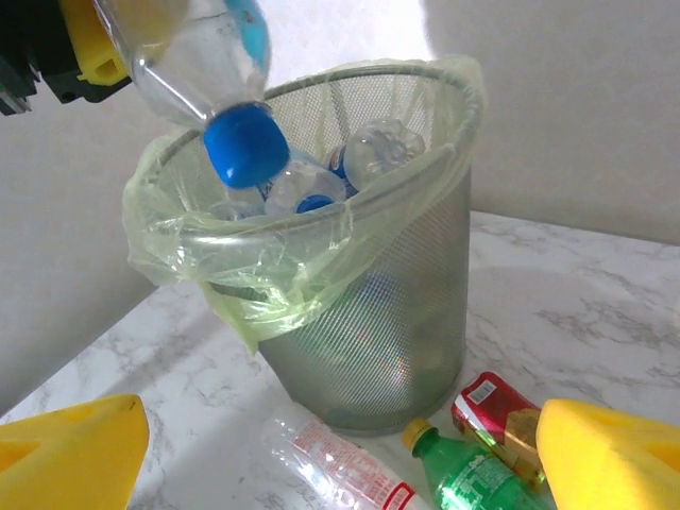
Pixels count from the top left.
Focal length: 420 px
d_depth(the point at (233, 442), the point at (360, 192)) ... 22.6 cm
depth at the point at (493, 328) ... 48.3 cm
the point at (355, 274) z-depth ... 25.8 cm
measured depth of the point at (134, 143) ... 68.6 cm
